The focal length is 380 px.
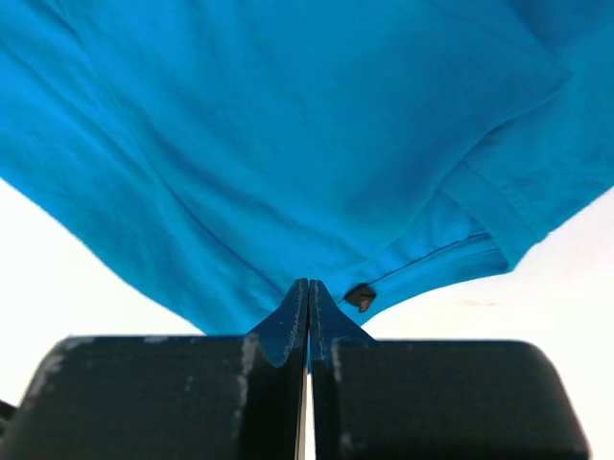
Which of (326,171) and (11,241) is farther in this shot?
(11,241)

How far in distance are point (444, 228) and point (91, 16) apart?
177 millimetres

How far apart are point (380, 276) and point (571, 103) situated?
11.6 cm

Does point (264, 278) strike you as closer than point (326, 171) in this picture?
No

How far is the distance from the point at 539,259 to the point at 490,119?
0.303 feet

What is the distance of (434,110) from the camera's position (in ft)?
0.473

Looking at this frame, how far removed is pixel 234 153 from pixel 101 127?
63mm

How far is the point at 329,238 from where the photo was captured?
0.194 meters

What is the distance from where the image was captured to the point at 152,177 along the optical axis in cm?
18.2

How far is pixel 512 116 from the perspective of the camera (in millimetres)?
139

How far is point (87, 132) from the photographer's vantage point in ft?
0.573

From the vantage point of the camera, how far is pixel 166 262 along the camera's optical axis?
0.700 ft

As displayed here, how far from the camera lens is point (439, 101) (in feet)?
0.465

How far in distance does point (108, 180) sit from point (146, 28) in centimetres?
8.0

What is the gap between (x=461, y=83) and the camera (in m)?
0.136

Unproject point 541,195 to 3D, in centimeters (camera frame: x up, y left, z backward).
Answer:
(1.7, -10.2, -16.5)

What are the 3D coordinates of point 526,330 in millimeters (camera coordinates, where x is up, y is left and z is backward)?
(-58, -128, -222)

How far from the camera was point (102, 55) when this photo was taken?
0.504 ft

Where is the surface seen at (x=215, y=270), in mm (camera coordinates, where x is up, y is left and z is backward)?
(-21, 53, -209)

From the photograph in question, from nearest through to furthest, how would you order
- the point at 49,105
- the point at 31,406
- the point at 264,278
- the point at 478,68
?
the point at 31,406 < the point at 478,68 < the point at 49,105 < the point at 264,278

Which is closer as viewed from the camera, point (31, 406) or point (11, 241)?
point (31, 406)

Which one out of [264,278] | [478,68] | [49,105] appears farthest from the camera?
[264,278]

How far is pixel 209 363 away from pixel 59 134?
0.619 ft
